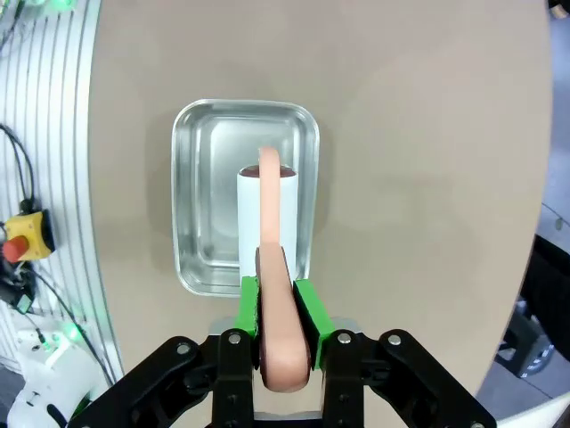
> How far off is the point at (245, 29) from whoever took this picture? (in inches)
Its depth is about 11.6 inches.
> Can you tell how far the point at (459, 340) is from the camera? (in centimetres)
42.1 centimetres.
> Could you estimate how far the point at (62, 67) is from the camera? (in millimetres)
About 404 millimetres.
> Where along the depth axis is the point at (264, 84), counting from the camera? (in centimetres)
Somewhere near 31.1 centimetres.
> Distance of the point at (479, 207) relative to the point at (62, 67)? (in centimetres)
Straight line: 66.9 centimetres.
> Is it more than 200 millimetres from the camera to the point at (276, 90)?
yes
